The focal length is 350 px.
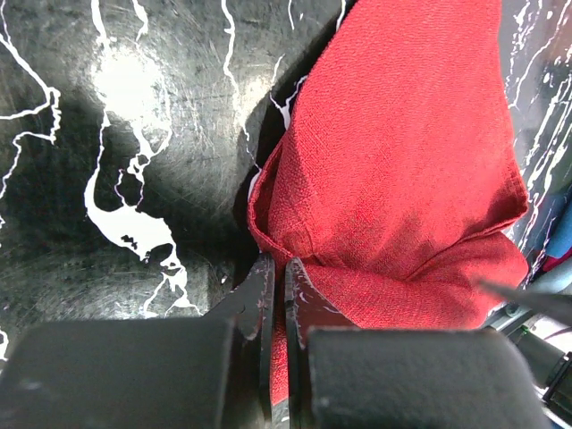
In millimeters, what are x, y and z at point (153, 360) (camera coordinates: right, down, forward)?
(-12, 13, 32)

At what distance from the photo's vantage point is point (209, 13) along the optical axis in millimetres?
99

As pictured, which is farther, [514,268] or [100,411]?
[514,268]

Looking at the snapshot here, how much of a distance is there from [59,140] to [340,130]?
98mm

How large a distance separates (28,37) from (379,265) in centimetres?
17.5

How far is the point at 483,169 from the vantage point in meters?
0.237

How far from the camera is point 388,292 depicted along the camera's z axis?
0.175 metres

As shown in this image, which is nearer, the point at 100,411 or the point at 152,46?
the point at 100,411

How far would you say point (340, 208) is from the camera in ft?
0.517

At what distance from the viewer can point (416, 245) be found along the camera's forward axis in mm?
216

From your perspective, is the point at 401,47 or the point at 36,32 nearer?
the point at 36,32

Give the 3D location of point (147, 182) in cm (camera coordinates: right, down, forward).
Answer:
(-4.4, -1.1, 10.8)

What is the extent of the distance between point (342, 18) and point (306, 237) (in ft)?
0.275

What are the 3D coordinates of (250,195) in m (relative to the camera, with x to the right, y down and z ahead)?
(-0.014, -0.009, 0.132)

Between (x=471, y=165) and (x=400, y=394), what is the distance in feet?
0.729

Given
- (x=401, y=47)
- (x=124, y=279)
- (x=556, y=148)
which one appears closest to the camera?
(x=124, y=279)

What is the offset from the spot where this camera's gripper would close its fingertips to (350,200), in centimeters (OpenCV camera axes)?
(3.1, -2.7, 1.2)

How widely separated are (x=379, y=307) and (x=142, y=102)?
13.4 cm

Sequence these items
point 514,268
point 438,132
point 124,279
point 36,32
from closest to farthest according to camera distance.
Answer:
1. point 36,32
2. point 124,279
3. point 438,132
4. point 514,268

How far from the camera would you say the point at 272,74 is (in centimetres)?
11.8

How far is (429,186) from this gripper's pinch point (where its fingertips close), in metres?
0.108

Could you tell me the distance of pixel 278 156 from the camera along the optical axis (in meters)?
0.132

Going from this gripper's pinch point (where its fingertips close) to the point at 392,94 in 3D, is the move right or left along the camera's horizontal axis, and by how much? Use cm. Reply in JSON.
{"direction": "right", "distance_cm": 4.9}

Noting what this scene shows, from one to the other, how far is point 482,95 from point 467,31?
0.044m

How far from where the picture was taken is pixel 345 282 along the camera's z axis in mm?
162

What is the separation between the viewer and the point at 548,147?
1.003 ft

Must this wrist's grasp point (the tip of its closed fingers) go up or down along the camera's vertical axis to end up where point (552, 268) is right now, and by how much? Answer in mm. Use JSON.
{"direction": "down", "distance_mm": 50}
